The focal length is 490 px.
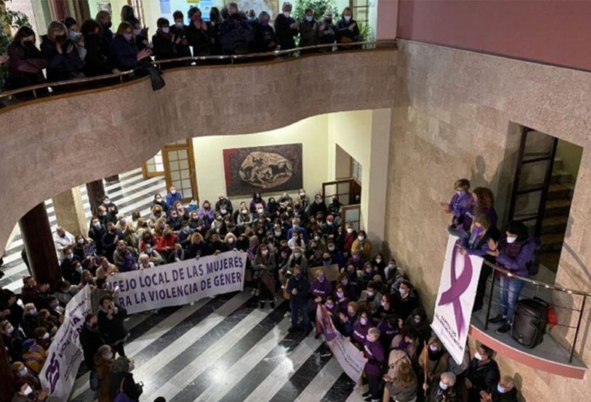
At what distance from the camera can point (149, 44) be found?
9062 mm

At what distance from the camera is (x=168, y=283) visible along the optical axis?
11.7 metres

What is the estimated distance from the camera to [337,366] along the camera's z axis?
10305 millimetres

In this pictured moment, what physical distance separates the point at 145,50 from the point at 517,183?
693 centimetres

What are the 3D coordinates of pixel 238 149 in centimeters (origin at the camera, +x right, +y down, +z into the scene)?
(-187, -169, 1612)

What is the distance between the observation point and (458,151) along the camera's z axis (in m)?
9.21

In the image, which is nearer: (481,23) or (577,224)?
(577,224)

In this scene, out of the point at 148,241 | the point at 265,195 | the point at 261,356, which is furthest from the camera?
the point at 265,195

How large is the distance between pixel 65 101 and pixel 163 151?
909 cm

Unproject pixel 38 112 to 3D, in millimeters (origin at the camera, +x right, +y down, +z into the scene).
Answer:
(-4030, -1386, 7672)

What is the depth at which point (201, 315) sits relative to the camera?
469 inches

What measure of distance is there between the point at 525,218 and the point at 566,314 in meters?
2.06

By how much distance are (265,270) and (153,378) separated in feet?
11.4

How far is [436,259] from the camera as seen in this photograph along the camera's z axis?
33.7 ft

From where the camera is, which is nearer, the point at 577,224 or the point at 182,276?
the point at 577,224

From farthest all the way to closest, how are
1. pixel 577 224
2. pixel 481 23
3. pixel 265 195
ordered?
pixel 265 195 → pixel 481 23 → pixel 577 224

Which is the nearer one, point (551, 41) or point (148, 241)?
point (551, 41)

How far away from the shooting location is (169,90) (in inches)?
386

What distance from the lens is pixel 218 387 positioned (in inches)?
387

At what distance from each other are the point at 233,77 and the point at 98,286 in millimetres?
5163

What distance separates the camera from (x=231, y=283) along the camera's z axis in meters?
12.5

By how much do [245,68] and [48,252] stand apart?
21.5 ft

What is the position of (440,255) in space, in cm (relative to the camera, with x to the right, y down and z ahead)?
(298, 112, 1009)
